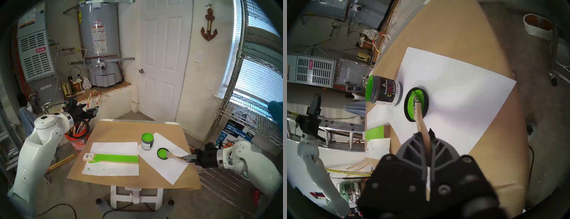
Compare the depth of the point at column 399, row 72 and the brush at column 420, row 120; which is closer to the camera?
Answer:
Measured from the camera, the closer of the point at column 399, row 72 and the brush at column 420, row 120 is the brush at column 420, row 120.
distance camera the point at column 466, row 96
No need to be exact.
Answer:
The point at column 466, row 96 lies at roughly 6 inches from the camera.
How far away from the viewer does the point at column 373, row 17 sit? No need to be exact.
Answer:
The point at column 373, row 17 is at a depth of 44 inches.
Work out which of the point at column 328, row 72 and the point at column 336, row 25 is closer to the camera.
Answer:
Of the point at column 328, row 72 and the point at column 336, row 25, the shallower in depth is the point at column 328, row 72.
